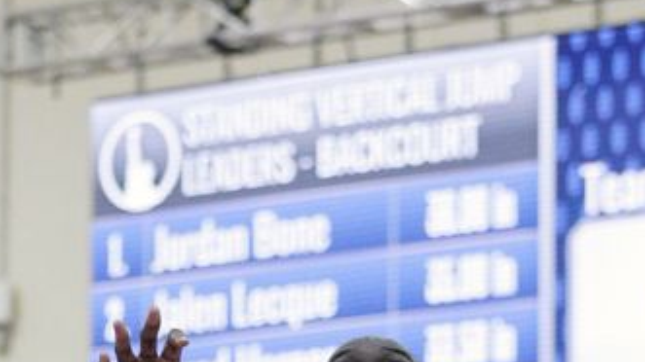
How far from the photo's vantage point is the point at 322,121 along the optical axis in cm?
1657

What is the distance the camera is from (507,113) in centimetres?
1583

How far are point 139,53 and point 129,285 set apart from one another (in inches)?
32.3

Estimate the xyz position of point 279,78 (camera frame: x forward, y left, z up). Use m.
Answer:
(16.79, 0.14, 0.33)

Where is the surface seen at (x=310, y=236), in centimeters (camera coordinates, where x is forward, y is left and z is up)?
(1646, 4, -17)

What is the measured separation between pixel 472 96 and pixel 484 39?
62 centimetres

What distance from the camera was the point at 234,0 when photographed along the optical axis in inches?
657

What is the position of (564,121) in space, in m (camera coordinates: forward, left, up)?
(15.61, -0.71, 0.18)

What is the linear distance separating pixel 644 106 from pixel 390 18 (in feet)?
2.97

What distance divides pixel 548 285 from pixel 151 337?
356 inches

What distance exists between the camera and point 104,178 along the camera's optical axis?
17.5 metres

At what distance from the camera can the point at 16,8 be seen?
18.4 meters

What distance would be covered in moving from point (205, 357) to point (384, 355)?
9318 millimetres

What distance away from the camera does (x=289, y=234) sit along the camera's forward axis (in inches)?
649

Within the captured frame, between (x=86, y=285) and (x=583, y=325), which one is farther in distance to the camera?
(x=86, y=285)

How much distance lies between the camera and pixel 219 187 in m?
16.8

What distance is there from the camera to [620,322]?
15.3m

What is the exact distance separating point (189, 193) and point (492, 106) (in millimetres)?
1352

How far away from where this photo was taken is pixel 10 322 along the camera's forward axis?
18.6 meters
